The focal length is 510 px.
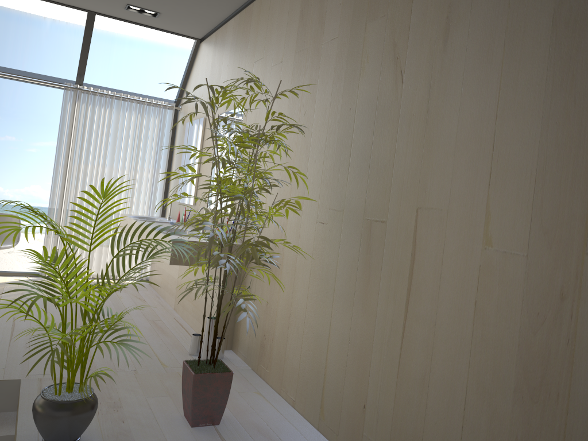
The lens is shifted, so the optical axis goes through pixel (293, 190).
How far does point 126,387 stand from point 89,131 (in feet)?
11.4

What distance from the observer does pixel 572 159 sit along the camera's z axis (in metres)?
1.52

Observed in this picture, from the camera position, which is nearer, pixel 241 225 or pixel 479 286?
pixel 479 286

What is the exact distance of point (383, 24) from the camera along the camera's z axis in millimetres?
2478

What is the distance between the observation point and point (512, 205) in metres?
1.69

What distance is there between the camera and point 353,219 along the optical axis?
2508 millimetres

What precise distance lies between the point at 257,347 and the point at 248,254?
3.82ft

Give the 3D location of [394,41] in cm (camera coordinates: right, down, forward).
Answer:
(47, -70, 238)

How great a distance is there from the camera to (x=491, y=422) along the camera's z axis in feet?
5.45

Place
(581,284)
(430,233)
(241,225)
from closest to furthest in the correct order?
(581,284)
(430,233)
(241,225)

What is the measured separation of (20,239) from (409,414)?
14.9 metres

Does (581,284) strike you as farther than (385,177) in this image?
No

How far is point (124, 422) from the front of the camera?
7.89ft

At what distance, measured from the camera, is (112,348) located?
343 cm

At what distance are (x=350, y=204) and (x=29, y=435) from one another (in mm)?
1762

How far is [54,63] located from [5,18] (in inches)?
65.3

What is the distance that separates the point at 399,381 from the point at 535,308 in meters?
0.73

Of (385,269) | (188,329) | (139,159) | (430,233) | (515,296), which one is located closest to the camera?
(515,296)

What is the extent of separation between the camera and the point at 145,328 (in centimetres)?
400

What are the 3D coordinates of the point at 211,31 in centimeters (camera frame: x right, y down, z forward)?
(-84, -161, 517)

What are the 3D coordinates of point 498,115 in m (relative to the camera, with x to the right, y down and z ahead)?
(0.72, -0.26, 1.78)

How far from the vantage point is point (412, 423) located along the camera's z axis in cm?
198

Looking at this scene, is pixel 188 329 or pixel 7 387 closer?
pixel 7 387
